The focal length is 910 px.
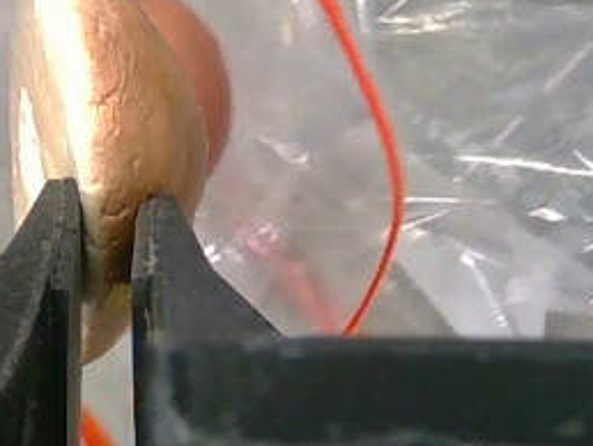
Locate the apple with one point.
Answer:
(194, 65)

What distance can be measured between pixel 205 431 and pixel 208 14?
351mm

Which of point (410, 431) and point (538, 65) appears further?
point (538, 65)

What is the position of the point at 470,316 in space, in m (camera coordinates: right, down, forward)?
(0.060, 0.032, 0.338)

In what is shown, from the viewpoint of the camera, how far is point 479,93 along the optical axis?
0.354 metres

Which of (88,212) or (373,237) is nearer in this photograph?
(88,212)

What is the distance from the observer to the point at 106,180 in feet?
0.445

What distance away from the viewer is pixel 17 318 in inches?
3.52

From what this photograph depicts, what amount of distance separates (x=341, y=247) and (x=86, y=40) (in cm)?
22.0

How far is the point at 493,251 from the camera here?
0.341m

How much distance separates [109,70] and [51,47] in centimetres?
1.1

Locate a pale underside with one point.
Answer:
[106, 106]

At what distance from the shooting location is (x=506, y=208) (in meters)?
0.344

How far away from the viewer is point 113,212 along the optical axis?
136 millimetres

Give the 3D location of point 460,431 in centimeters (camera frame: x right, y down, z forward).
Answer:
(0.6, 0.8, 3.9)

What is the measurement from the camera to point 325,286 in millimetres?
347

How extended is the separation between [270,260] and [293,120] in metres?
0.056

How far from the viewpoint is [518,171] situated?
13.63 inches

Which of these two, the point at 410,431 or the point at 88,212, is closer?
the point at 410,431
